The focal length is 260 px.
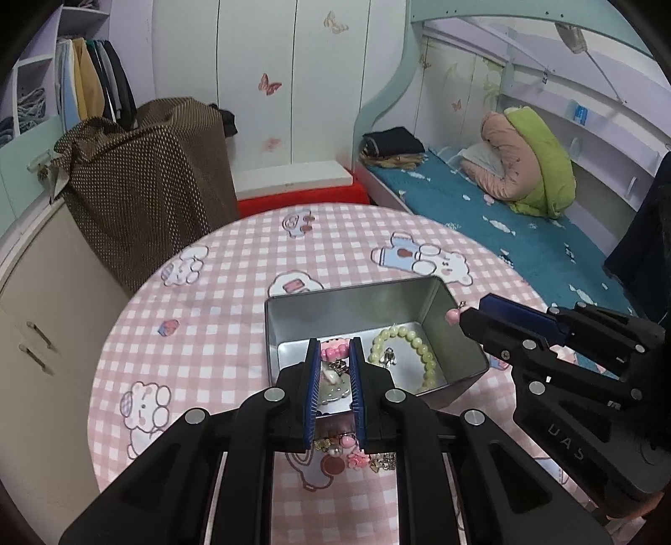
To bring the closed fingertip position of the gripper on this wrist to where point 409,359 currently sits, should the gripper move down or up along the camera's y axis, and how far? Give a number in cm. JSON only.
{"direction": "down", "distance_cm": 3.7}

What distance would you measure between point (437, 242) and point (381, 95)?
1.350m

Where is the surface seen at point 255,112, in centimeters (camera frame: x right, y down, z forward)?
(-44.2, -91.2, 113.7)

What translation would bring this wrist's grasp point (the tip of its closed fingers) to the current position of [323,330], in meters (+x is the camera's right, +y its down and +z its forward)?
(-0.011, 0.009, 0.100)

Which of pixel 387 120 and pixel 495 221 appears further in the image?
pixel 387 120

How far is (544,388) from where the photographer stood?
0.065 m

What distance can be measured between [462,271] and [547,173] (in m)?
1.212

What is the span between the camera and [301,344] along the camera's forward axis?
9.22 inches

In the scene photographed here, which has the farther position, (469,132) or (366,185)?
(469,132)

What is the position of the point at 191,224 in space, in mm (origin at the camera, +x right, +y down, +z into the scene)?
(-444, -173, 687)

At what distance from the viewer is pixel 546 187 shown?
3.103ft

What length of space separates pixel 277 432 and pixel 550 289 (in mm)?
1009

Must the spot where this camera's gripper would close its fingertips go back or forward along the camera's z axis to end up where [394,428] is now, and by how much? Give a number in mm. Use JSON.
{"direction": "back", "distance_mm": 64}

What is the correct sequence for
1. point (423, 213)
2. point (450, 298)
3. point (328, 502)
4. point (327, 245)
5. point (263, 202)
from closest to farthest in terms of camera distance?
1. point (328, 502)
2. point (450, 298)
3. point (327, 245)
4. point (423, 213)
5. point (263, 202)

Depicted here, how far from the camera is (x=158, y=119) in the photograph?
0.736m

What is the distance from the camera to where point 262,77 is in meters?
1.004

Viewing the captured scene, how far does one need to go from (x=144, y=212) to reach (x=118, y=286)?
0.407 m

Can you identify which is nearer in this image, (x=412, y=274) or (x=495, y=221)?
(x=412, y=274)

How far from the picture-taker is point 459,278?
1.008ft

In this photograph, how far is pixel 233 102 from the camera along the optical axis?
105.3cm

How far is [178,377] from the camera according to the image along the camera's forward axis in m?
0.200

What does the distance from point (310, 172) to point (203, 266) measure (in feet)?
3.806

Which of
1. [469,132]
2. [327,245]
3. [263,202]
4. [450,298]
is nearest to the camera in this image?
[450,298]

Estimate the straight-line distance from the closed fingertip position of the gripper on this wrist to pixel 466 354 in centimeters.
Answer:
11.1

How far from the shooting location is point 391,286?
207mm

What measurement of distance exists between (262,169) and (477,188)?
4.070 feet

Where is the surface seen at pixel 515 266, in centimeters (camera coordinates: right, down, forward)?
(64.7, -5.5, 78.0)
